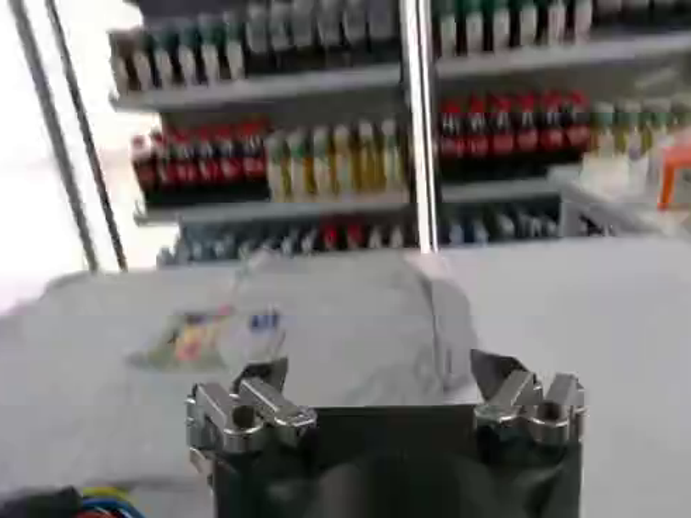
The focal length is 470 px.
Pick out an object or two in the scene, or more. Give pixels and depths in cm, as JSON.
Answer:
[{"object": "shirt", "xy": [372, 331], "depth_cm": 43.5}]

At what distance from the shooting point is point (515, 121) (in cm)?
116.3

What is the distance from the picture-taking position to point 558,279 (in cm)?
49.7

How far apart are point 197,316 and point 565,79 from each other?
1270mm

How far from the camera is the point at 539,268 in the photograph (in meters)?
0.53

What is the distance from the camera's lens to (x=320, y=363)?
396 mm

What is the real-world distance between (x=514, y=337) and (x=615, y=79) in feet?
4.05

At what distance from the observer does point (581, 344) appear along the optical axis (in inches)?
15.20

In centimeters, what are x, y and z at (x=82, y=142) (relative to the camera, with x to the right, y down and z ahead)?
(-76.5, -33.7, 139.7)

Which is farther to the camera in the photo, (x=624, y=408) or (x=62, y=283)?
(x=62, y=283)

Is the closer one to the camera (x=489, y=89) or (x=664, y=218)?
(x=664, y=218)

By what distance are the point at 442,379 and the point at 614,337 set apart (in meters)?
0.16

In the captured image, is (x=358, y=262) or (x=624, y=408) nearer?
(x=624, y=408)

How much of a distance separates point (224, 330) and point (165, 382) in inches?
3.32

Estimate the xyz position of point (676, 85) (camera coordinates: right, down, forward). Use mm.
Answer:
(942, -495, 1276)

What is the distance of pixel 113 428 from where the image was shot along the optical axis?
34.5cm

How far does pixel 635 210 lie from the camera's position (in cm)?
71.5

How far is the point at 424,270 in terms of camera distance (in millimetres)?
544
